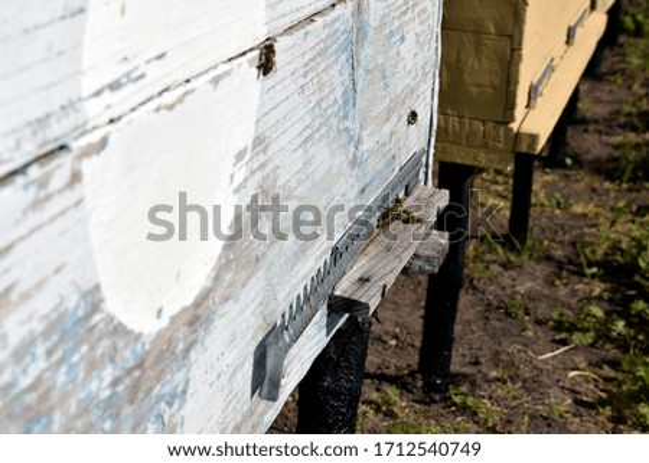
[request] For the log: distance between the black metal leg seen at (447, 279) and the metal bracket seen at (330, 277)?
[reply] Roughly 57.5 centimetres.
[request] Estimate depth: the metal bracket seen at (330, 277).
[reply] 88.7 centimetres.
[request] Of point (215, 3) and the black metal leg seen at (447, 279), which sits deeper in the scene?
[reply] The black metal leg seen at (447, 279), I'd say.
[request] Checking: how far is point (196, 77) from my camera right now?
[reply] 66.6 centimetres, roughly.
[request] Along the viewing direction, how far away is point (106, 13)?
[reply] The depth is 60.0 centimetres.
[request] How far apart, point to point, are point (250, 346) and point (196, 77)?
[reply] 17.7 centimetres or so.
